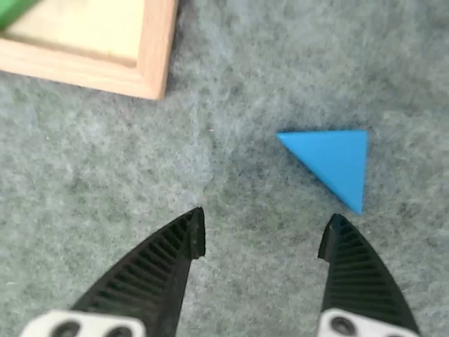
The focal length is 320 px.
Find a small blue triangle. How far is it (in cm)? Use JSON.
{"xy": [334, 154], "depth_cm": 12.3}
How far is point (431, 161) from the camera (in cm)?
13.4
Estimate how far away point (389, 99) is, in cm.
12.6
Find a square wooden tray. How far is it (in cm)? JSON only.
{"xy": [137, 75], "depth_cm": 11.3}
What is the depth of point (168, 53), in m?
0.113
